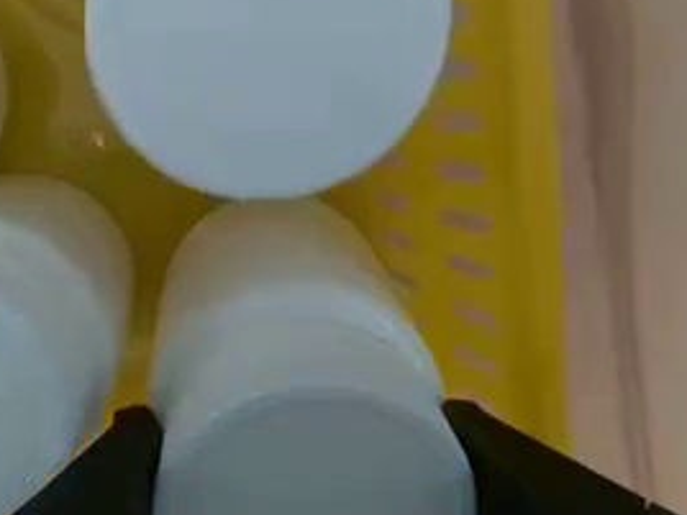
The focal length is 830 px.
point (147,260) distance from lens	156 millimeters
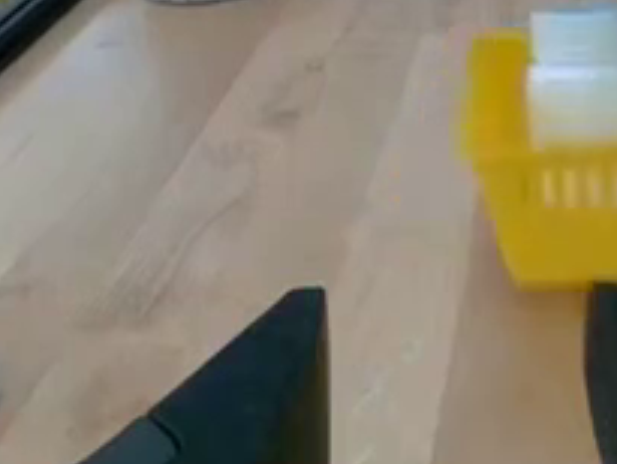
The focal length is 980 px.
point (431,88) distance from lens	470 millimeters
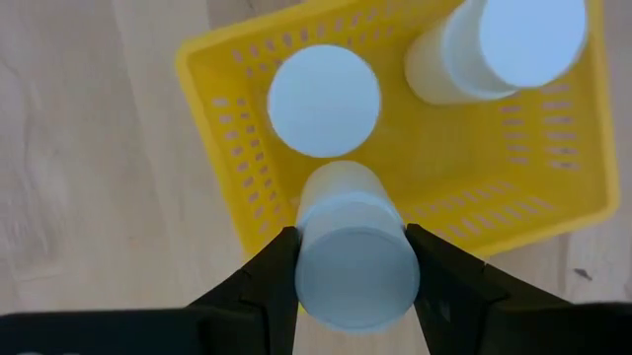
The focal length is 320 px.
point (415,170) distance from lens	181 millimeters
